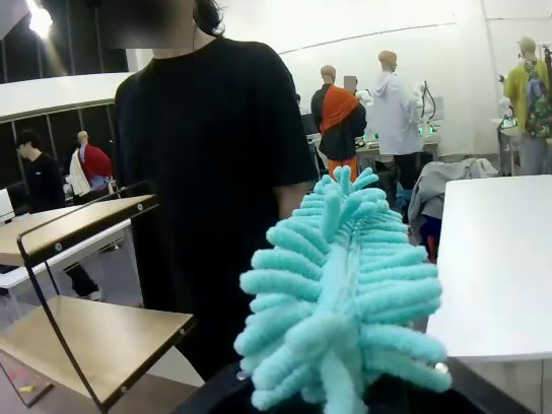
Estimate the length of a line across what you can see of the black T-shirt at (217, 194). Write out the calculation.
Actual size ≈ 29.2 cm
Endpoints: (160, 207), (316, 174)
Size in the image = √((316 − 160)² + (207 − 174)²) = 159 px
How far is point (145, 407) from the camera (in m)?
0.530
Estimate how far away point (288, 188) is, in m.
0.666
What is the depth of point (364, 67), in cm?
486.8
